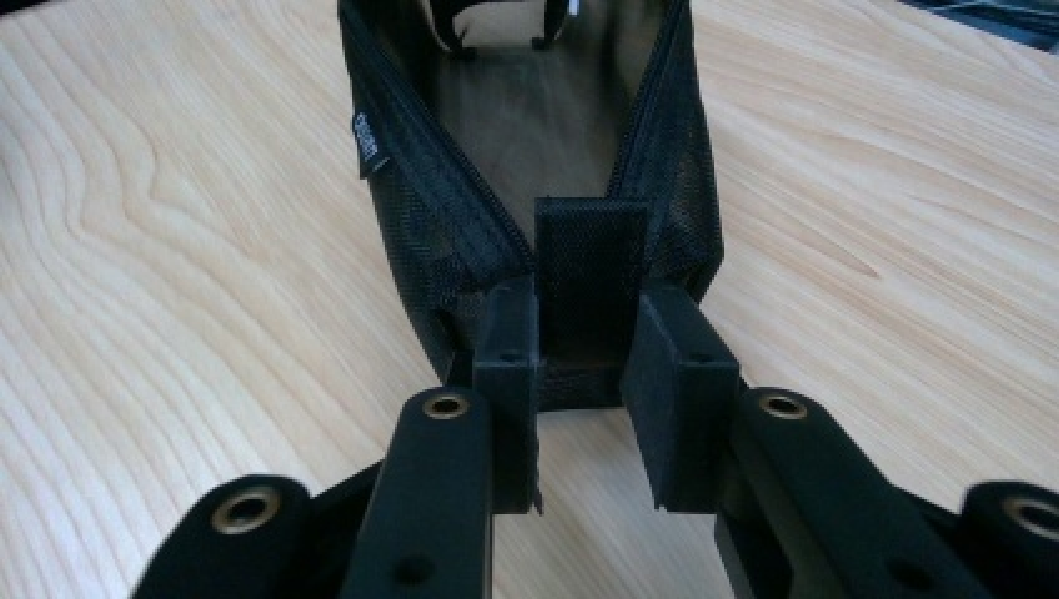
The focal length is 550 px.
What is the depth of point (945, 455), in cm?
14.7
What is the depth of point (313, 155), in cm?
22.4
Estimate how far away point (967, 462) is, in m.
0.146
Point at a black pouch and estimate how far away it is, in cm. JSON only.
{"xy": [535, 138], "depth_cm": 22.4}
